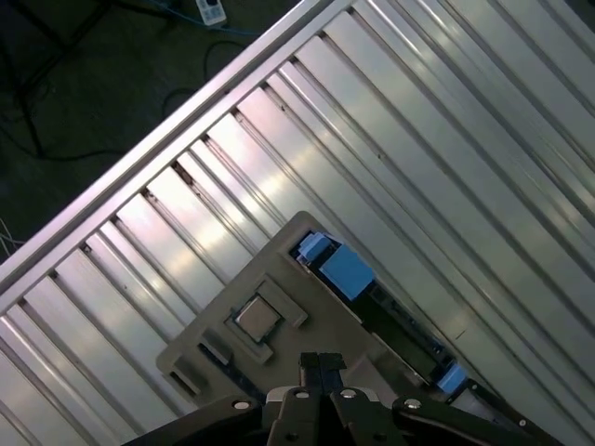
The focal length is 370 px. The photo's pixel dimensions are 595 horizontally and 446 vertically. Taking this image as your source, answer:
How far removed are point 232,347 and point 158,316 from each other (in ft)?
0.26

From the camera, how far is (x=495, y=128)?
376mm

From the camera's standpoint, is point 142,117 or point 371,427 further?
point 142,117

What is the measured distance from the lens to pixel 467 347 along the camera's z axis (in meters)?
0.37

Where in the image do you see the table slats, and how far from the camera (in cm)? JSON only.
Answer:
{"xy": [231, 204], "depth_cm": 36.5}

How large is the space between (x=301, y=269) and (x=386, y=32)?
25.8cm

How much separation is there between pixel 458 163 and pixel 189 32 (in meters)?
1.13

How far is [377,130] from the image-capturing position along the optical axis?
0.37 meters

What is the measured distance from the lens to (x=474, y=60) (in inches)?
14.87

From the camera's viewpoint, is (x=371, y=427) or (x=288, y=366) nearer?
(x=371, y=427)

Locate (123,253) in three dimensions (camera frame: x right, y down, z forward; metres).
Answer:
(-0.170, 0.024, 0.361)

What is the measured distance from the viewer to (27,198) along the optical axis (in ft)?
3.86

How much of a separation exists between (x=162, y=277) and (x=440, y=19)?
38.7cm

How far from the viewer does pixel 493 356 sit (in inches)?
14.45

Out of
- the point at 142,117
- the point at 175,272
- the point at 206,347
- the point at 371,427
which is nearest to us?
the point at 371,427

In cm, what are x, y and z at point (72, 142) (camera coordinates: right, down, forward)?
(-72.4, -27.8, 117.9)

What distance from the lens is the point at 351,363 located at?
354mm

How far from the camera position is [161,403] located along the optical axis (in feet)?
1.17
